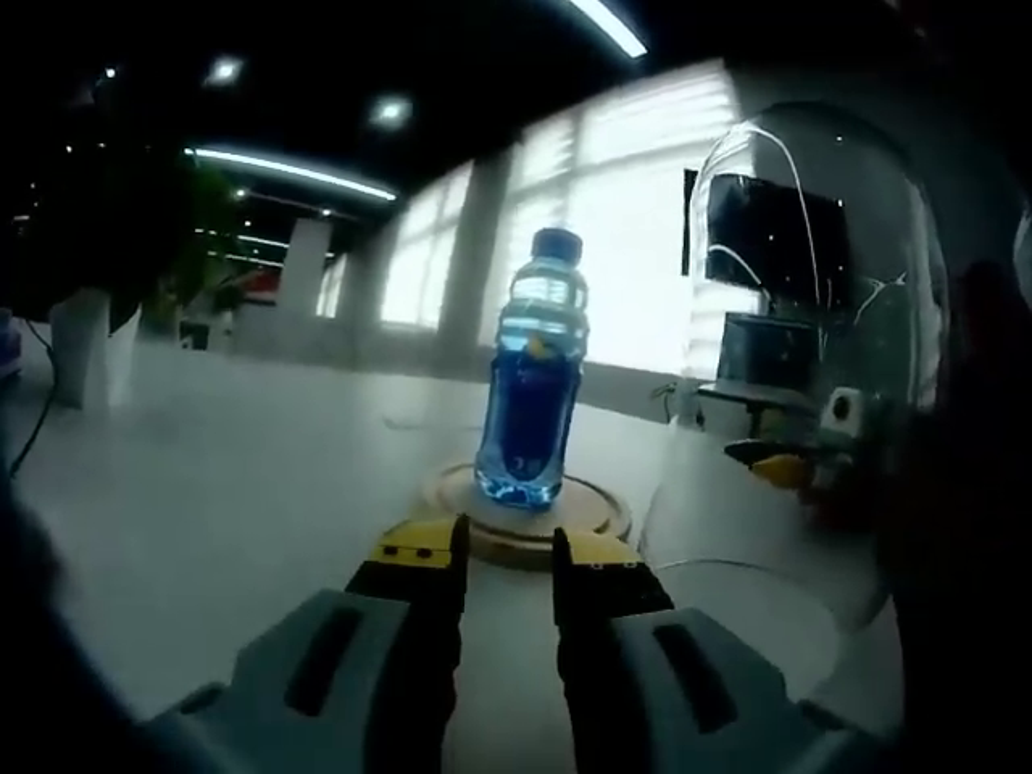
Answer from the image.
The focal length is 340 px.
Please tell me the depth of the blue Mizone bottle at pixel (542, 321) as seen from the camera. I need it in inches. Roughly is fine. Just the number. Answer: 9
Wider than 1 inch? I mean the blue Mizone bottle at pixel (542, 321). Yes or no? Answer: yes
